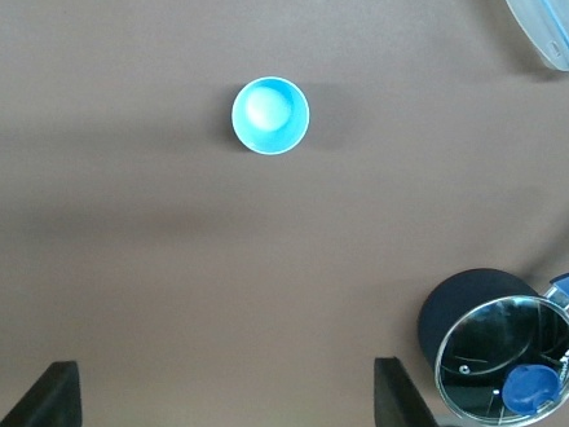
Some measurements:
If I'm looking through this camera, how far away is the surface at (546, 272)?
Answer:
65.1cm
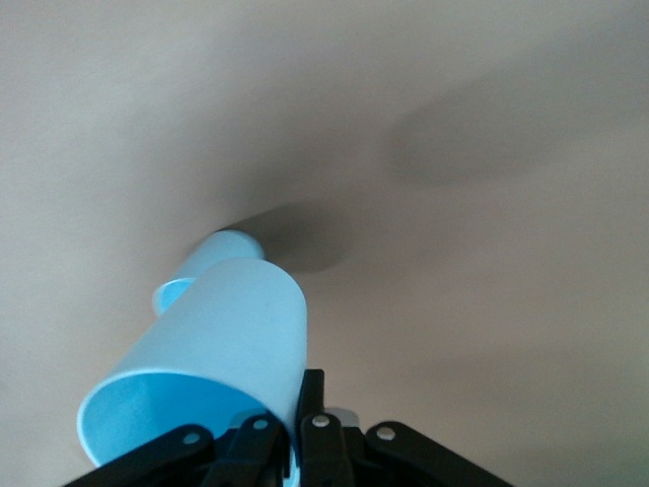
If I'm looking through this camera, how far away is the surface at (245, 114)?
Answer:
30.1cm
